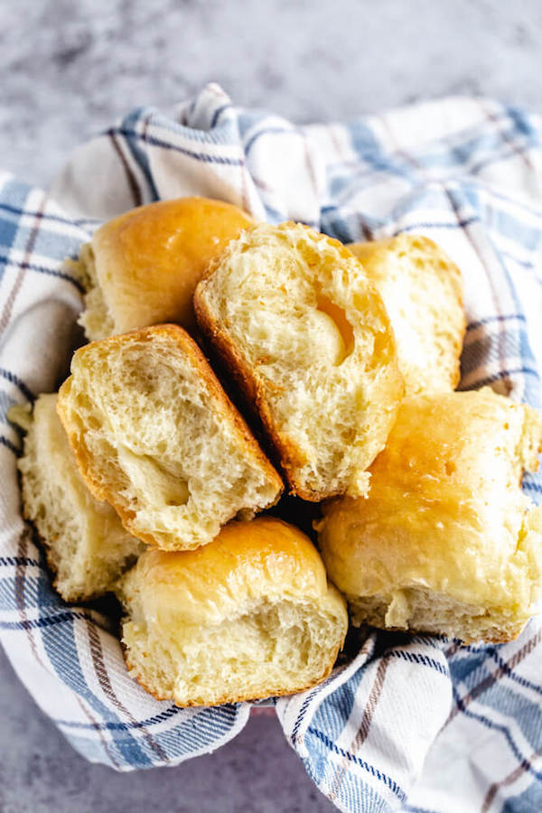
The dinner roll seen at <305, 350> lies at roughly 32.1 cm from the camera.
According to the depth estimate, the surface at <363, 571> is 34.3 cm from the camera.
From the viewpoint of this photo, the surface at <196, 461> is 32.5 cm away.
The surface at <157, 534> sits 32.3 cm from the camera.
